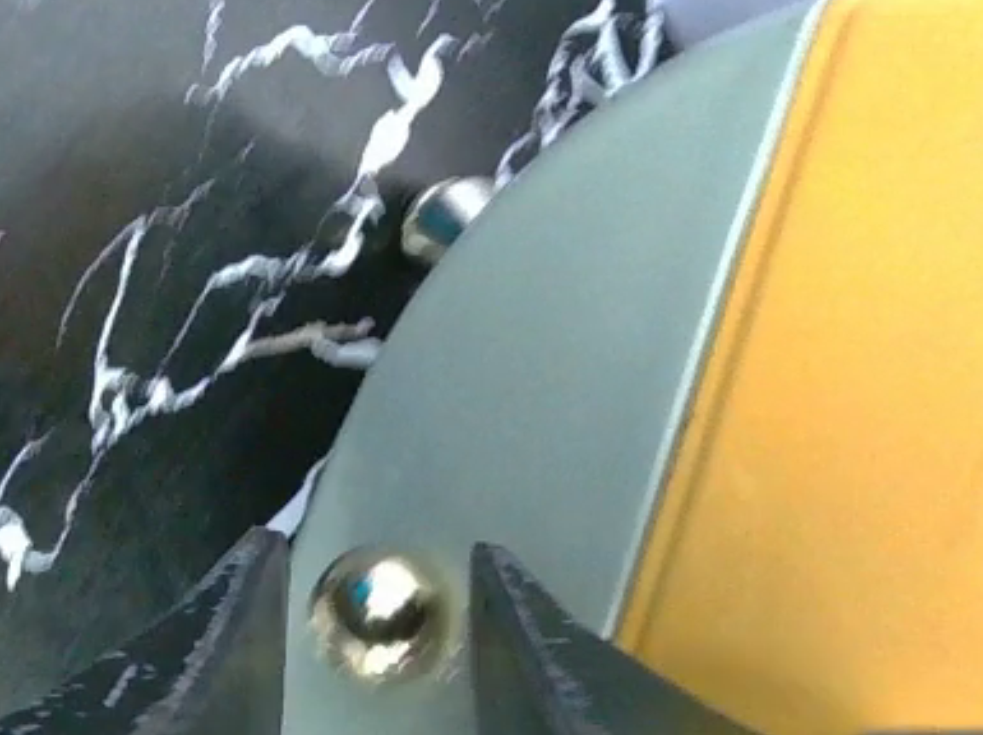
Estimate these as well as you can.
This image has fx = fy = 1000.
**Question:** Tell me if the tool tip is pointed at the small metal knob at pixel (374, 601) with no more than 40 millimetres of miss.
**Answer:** Yes

